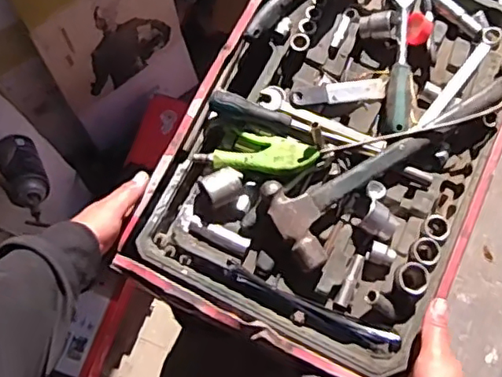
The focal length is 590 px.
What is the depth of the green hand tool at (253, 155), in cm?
73.3
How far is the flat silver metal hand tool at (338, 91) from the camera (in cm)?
77.8
